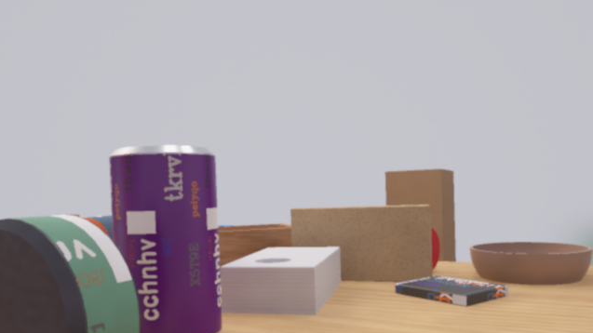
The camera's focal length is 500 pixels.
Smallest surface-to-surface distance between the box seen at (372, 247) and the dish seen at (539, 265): 4.0 cm
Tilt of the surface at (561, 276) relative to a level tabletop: 65 deg
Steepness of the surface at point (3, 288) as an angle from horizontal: 90 deg
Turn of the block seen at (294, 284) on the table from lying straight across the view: 77 deg
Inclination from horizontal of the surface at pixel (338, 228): 90 deg
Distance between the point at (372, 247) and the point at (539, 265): 15.2 cm
